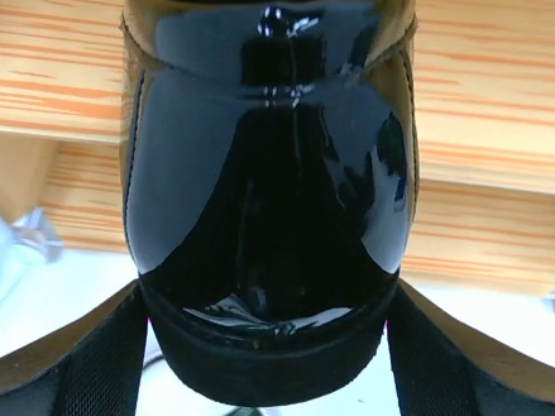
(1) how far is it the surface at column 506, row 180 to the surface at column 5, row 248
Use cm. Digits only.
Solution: 32
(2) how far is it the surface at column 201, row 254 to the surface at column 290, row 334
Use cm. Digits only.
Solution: 3
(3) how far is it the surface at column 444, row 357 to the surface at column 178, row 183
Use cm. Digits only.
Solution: 6
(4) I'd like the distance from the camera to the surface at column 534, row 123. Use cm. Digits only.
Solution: 25
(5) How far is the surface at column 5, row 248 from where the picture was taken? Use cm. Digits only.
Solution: 35
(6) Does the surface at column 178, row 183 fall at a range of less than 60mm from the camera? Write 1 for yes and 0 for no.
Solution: 0
